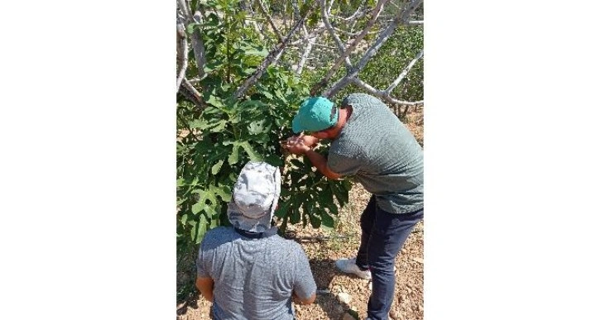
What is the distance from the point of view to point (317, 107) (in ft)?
6.39

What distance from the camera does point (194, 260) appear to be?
310 cm

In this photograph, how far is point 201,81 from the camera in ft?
7.62

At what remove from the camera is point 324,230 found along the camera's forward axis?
3490 millimetres

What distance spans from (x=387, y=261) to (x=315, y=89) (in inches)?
37.3

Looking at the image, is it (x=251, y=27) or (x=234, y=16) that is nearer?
(x=234, y=16)

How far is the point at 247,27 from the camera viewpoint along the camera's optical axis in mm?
2473

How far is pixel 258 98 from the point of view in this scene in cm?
243

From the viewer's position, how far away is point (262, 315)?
5.60 feet

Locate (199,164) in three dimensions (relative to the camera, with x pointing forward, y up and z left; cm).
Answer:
(225, -2, 49)

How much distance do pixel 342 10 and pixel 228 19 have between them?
161cm

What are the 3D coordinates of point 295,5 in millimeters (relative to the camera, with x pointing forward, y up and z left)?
(2582, 860, 25)

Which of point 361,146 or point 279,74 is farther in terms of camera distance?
point 279,74

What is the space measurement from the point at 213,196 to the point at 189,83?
579 millimetres

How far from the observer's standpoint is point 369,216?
261cm

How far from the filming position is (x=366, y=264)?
2.97 metres

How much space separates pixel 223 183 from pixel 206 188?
98mm

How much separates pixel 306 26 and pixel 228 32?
109cm

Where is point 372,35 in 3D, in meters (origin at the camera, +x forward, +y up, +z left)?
(2.95, 0.79, -0.45)

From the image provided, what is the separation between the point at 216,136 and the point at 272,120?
31 centimetres

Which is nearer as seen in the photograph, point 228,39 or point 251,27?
point 228,39
